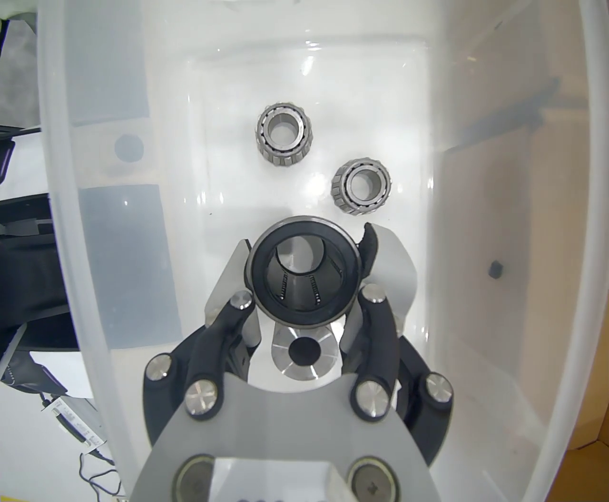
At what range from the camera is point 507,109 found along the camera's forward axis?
0.333 ft

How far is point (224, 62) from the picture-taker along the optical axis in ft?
0.49

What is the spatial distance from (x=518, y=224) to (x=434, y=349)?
0.12 metres

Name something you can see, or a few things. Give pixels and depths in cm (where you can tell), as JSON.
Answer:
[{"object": "black cylindrical sleeve bearing", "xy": [305, 274]}, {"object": "shiny metal sleeve", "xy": [305, 353], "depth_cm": 12.6}]

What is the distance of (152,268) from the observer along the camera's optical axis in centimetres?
17.2

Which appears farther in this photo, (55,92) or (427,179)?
(427,179)

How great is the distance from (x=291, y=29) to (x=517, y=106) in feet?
0.47

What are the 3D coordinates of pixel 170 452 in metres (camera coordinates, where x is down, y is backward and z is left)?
(0.049, -0.049, 0.029)

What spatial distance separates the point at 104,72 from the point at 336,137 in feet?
0.56

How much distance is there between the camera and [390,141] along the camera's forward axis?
157 millimetres

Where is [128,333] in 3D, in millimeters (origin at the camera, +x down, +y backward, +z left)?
(75, -181, 138)

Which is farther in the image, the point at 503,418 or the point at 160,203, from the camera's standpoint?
the point at 160,203

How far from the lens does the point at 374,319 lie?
0.08m

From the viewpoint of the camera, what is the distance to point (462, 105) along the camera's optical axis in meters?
0.13

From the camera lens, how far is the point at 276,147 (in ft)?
0.47

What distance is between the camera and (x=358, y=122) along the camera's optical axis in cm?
15.5

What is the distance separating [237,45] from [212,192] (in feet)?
0.33
